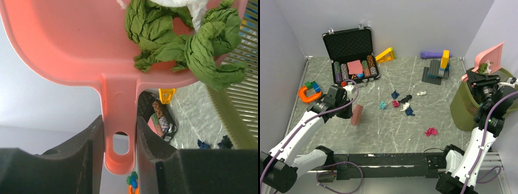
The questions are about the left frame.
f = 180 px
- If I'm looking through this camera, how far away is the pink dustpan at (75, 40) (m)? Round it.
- 0.13 meters
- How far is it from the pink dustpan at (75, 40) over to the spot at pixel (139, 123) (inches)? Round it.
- 3 inches
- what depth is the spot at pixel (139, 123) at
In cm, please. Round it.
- 12 centimeters
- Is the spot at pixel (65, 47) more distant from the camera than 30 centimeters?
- no
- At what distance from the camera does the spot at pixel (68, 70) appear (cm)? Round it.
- 12 centimeters
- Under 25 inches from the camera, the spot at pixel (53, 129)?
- no
